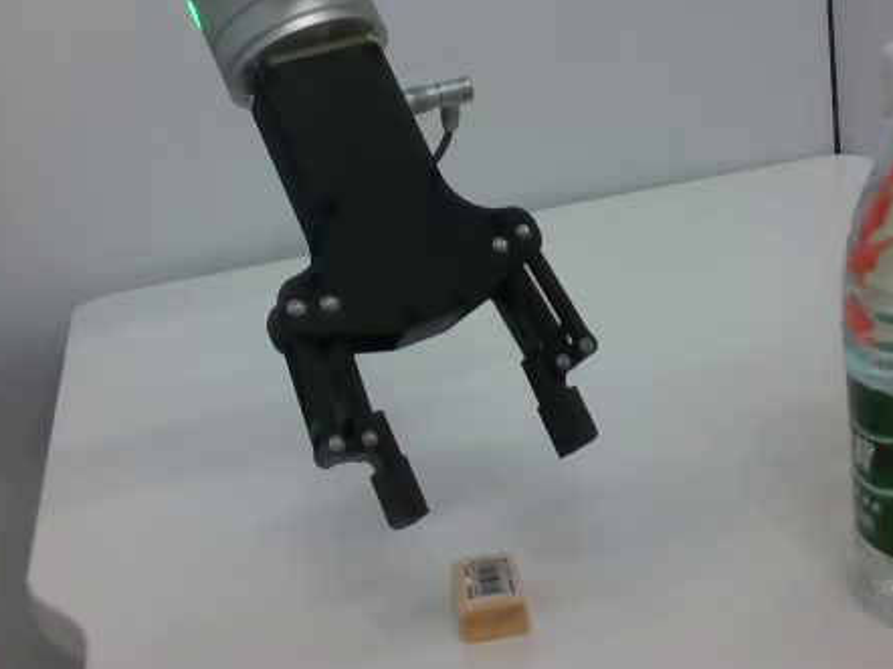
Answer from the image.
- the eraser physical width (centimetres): 2.3
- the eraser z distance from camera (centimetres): 40.7
